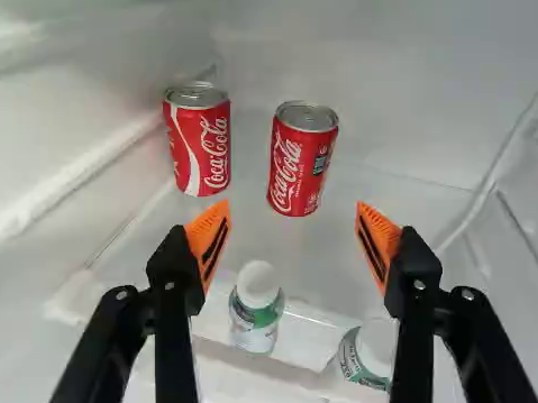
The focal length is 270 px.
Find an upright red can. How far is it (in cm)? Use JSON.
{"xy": [302, 157], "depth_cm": 23.3}
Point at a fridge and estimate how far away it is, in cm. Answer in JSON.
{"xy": [407, 53], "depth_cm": 28.4}
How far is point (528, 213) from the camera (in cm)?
28.5
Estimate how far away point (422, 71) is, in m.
0.29
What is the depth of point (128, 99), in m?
0.21
